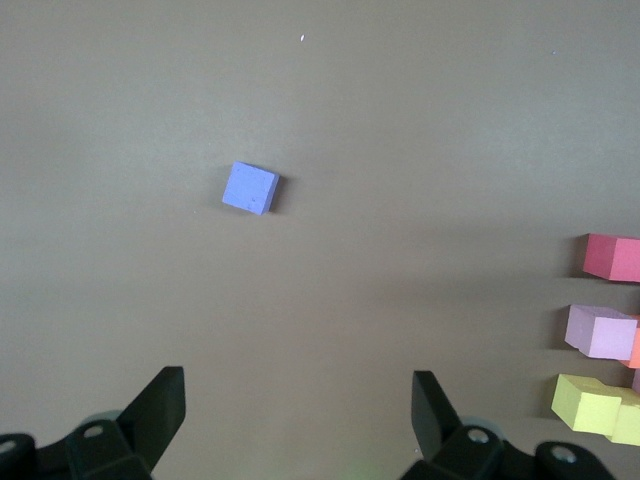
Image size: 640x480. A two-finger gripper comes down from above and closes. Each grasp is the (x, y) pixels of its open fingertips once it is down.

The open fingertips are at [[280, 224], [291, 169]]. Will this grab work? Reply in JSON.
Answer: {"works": false, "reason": "misses"}

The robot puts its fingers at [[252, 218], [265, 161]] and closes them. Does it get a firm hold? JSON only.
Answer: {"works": true}

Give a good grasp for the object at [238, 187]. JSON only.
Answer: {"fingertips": [[236, 213], [270, 162]]}

